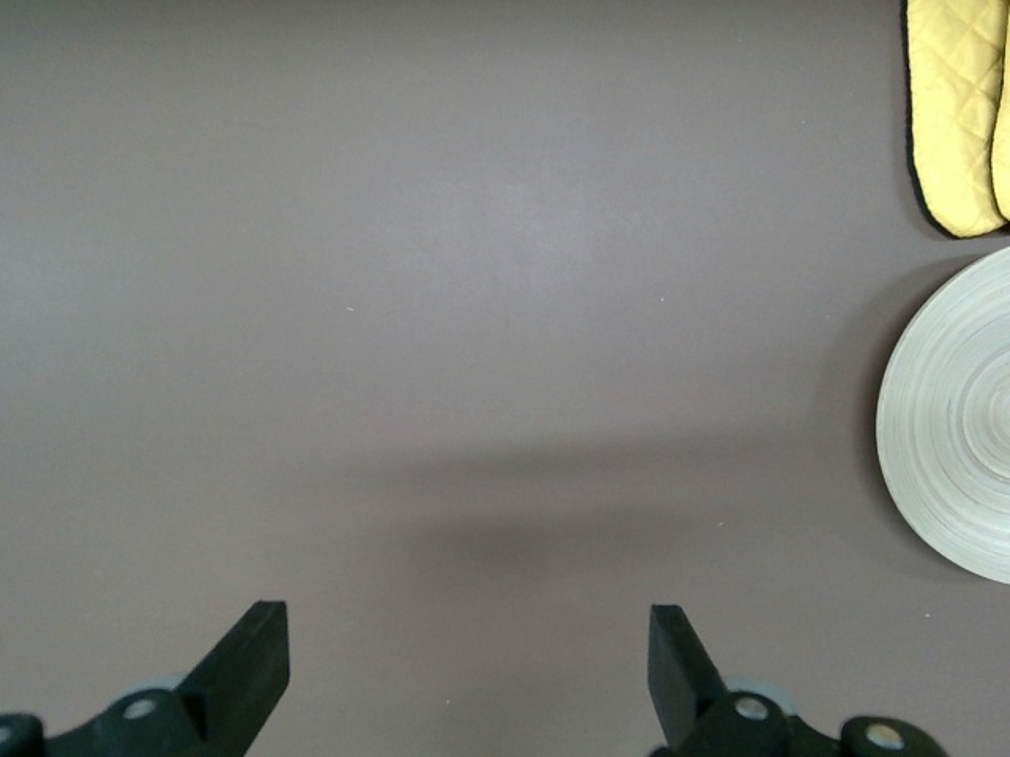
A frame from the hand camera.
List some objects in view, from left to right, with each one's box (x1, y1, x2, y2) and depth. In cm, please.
white round coiled trivet: [876, 248, 1010, 584]; 52.2 cm
yellow quilted oven mitt: [906, 0, 1010, 237]; 50.1 cm

